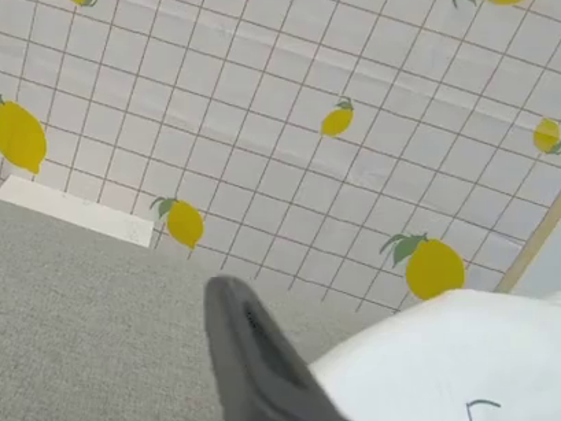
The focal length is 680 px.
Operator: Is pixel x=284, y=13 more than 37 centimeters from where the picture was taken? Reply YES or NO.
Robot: YES.
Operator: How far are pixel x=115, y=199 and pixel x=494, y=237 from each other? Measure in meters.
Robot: 0.491 meters.
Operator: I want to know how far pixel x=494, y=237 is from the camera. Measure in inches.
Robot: 39.3 inches.
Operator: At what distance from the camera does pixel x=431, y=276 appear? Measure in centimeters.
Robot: 101.3 centimeters.
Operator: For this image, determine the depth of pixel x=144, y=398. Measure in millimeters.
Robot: 291 millimeters.
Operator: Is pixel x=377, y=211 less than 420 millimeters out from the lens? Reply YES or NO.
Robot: NO.
